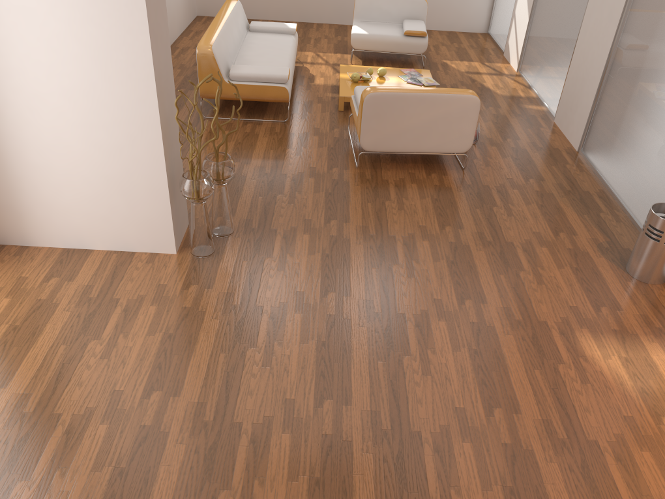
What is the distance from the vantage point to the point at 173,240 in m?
3.55

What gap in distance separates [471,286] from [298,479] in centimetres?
166

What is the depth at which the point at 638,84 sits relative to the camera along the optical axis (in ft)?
14.0

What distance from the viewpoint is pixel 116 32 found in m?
2.85

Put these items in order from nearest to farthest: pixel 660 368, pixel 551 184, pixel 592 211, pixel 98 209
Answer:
pixel 660 368, pixel 98 209, pixel 592 211, pixel 551 184

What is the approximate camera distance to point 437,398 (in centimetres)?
276

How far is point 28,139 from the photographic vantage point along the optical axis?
3.18 meters

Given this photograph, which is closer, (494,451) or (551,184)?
(494,451)

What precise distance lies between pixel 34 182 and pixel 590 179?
13.5ft

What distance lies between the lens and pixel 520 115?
5.88m

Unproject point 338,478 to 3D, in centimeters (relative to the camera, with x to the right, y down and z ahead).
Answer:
(3, 94, 238)

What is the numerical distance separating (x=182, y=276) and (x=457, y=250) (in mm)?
1758

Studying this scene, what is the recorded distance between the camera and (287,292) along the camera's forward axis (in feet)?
11.0

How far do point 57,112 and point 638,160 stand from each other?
12.7ft

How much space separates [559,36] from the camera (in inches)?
229

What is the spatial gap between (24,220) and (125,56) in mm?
1271

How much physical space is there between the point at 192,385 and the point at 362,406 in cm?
81

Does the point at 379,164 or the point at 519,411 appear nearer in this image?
the point at 519,411

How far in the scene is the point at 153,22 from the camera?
2900mm

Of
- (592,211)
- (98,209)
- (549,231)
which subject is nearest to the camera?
(98,209)

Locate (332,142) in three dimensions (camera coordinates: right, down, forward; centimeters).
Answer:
(0, -94, 509)

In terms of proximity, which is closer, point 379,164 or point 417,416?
point 417,416

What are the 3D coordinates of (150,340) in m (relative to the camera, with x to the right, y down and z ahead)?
(-0.93, 0.47, 2.97)
